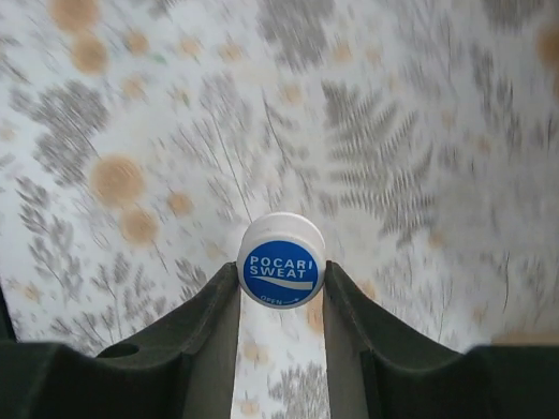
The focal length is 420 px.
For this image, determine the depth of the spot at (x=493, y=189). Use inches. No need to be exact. about 15in
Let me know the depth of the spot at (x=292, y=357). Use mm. about 352mm
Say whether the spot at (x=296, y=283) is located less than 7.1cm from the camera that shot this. no
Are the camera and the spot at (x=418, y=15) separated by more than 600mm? no
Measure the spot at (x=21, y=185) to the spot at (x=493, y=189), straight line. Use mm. about 401mm
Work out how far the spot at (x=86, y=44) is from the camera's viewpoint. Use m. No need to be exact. about 0.35m
